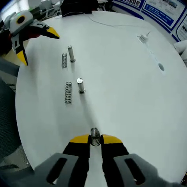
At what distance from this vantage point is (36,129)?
0.166 meters

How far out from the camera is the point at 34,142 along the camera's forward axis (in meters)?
0.153

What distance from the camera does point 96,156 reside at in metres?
0.157

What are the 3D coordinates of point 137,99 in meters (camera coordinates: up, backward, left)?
(-0.017, -0.207, -0.124)

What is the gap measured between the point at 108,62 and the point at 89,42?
0.118 m

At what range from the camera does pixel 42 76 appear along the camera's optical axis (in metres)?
0.213

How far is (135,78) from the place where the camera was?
22.8 cm

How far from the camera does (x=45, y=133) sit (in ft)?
0.542

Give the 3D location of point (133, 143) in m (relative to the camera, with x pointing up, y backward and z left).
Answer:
(-0.132, -0.169, -0.106)

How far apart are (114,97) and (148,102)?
0.371 ft

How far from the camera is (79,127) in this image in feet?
0.584

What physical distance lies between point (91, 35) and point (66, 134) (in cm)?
36.2

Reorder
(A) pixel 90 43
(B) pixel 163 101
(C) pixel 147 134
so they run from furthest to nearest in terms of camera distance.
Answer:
1. (A) pixel 90 43
2. (B) pixel 163 101
3. (C) pixel 147 134

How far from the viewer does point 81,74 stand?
0.725ft

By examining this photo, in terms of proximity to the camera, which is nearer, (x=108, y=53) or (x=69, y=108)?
(x=69, y=108)

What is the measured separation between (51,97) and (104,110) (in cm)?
14.1

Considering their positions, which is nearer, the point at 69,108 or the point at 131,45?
the point at 69,108
